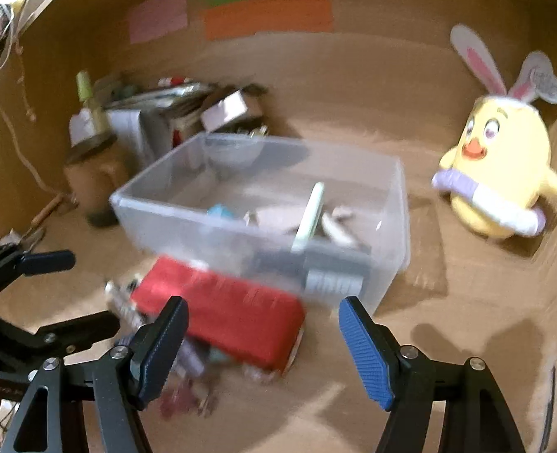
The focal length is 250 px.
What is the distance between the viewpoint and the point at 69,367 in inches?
2.20

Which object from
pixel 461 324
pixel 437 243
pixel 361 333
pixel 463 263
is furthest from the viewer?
pixel 437 243

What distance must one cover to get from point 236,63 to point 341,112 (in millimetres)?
186

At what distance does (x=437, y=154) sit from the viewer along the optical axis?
1.104 ft

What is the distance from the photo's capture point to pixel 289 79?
0.346 m

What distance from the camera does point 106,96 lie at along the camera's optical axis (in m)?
0.356

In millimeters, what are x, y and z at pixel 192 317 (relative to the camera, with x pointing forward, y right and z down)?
(164, -60, 64)

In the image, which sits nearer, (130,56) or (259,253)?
(259,253)

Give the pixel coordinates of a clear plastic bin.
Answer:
[151,210]

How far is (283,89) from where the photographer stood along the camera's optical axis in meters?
0.360

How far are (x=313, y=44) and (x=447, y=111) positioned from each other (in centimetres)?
21.9

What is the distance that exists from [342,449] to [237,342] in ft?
0.341

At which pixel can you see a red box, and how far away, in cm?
(226, 313), 16.7 cm

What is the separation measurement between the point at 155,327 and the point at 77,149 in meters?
0.305

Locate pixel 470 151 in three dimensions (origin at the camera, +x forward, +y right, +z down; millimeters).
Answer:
(225, 225, -89)

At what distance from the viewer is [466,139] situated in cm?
23.8

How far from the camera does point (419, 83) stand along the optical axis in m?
0.284

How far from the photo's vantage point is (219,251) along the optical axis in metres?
0.201

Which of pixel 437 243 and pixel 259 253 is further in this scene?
pixel 437 243
